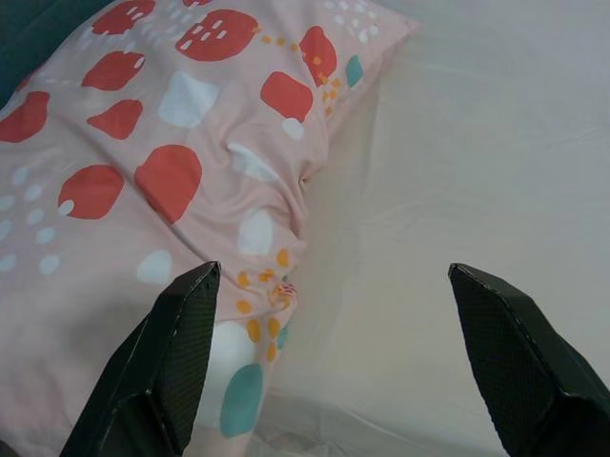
I'm checking: the pillow at <190, 182> further than 37 cm from the camera? -> No.
How far from the camera would you say point <265, 204> is? -> 30.5 cm.
What's the difference between how far point <323, 215> is and how far point <253, 234> is from the camera? -> 10.1 cm.
Calculate the distance from the pillow at <190, 182> to point <323, 215>. -> 15.0 cm.
If I'm looking through this camera, how far away is point <394, 210>? -> 40.6 cm.
